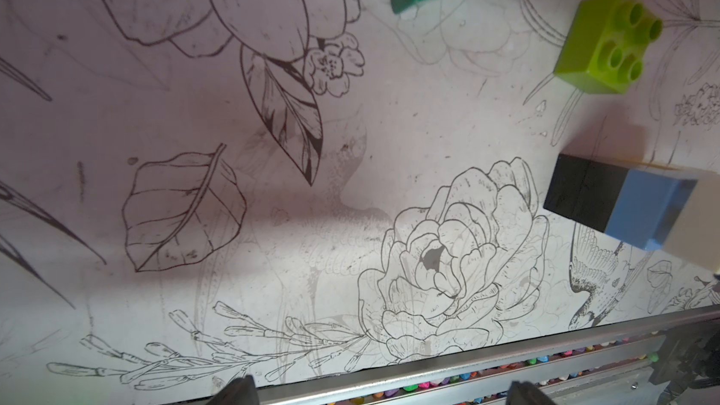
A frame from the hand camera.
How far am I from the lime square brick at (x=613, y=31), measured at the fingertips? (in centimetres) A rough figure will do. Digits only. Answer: 17
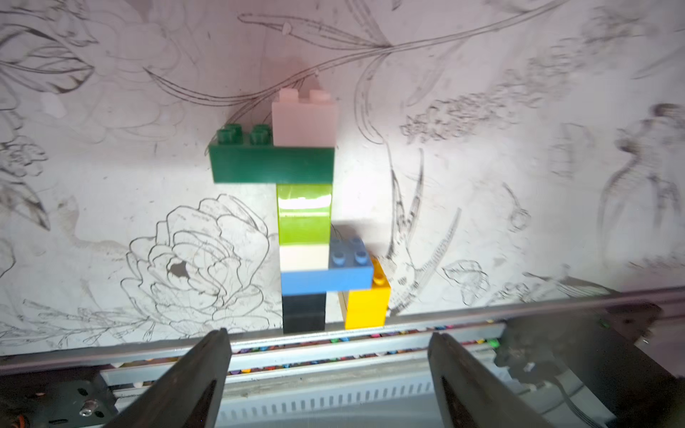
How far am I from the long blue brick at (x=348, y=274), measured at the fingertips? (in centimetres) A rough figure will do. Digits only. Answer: 7
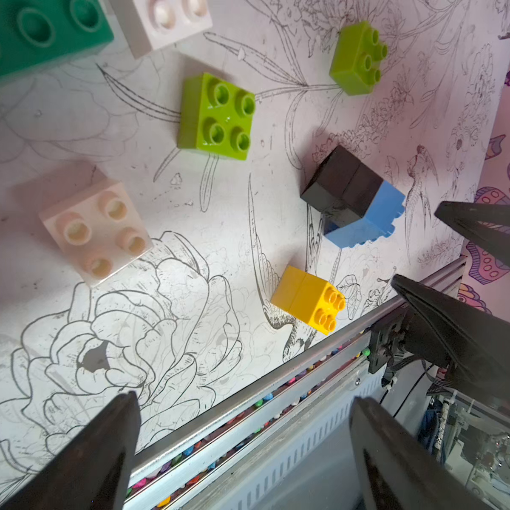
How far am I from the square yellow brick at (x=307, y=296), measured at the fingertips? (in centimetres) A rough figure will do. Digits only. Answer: 12
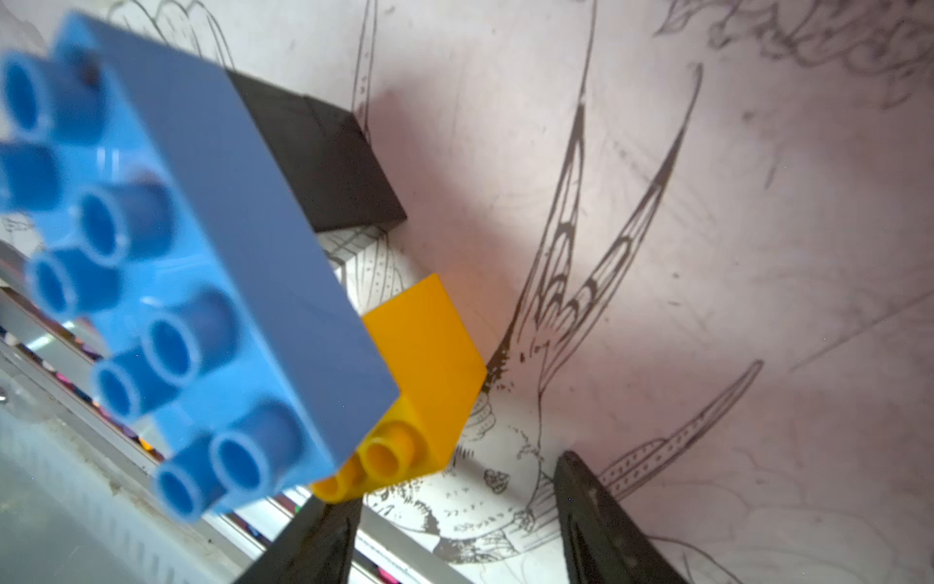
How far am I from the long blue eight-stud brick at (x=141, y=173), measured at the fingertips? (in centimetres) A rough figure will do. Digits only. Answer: 9
